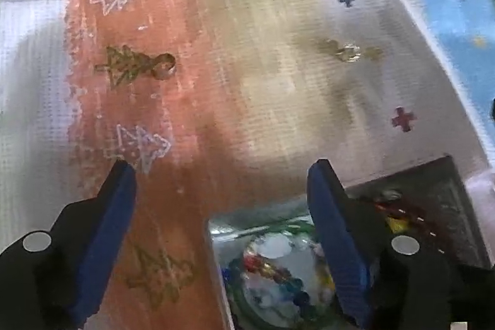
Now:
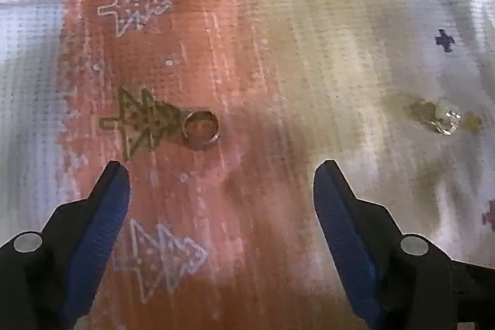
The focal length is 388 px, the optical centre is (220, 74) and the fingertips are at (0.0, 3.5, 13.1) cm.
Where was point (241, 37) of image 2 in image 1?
[190, 8]
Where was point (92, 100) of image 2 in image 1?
[88, 54]
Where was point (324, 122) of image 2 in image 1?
[250, 57]
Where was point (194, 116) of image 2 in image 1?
[159, 59]
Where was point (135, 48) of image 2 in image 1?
[117, 21]
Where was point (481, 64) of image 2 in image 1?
[380, 13]
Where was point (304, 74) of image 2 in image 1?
[234, 27]
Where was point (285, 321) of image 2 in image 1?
[233, 194]
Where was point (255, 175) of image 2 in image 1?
[203, 93]
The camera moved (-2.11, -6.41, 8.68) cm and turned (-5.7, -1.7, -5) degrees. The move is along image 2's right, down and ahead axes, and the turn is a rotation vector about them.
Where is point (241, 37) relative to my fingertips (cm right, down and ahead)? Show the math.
Same point in image 1: (190, 8)
Lens distortion: small
With the camera's turn undone = (190, 8) rotated by (5.7, 1.7, 5) degrees = (209, -34)
Shift in y = -34 - 37 = -71 px
Pixels from centre = -34 - 74 = -108 px
Depth = (focal length * move down - pixels from centre * move ahead) / shift = (388 * (-6.41) - (-108) * 8.68) / (-71) = (-2487.08 - (-937.44)) / (-71) = -1549.64 / (-71) = 21.8 cm
Right of the camera = (x - centre x) * depth / focal length = (241 - 220) * 21.8 / 388 = 1.2 cm
Down from the camera = (y - centre y) * depth / focal length = (37 - 74) * 21.8 / 388 = -2.1 cm
Offset = (right, down, depth) - fingertips = (1.2, -2.1, 21.8) - (0.0, 3.5, 13.1) = (1.2, -5.6, 8.7) cm
Between the fingers? no
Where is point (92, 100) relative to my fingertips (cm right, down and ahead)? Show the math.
Same point in image 1: (88, 54)
Lens distortion: small
With the camera's turn undone = (88, 54) rotated by (5.7, 1.7, 5) degrees = (103, 4)
Shift in y = 4 - 100 = -96 px
Pixels from centre = 4 - 74 = -70 px
Depth = (focal length * move down - pixels from centre * move ahead) / shift = (388 * (-6.41) - (-70) * 8.68) / (-96) = (-2487.08 - (-607.6)) / (-96) = -1879.48 / (-96) = 19.6 cm
Right of the camera ≈ -6.7 cm
Down from the camera ≈ 1.4 cm
Offset = (right, down, depth) - fingertips = (-6.7, 1.4, 19.6) - (0.0, 3.5, 13.1) = (-6.7, -2.1, 6.5) cm
Between the fingers? no
